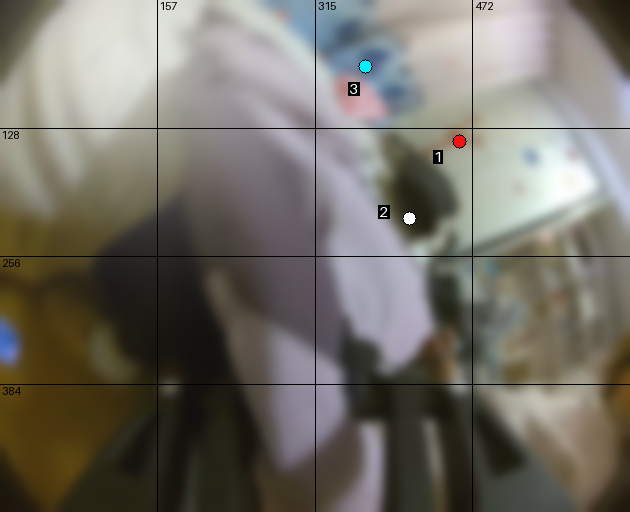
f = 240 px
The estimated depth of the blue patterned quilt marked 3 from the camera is 1.03 m.
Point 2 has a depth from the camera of 0.82 m.
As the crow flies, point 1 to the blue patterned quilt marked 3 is 1.05 m.
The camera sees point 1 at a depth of 1.56 m.
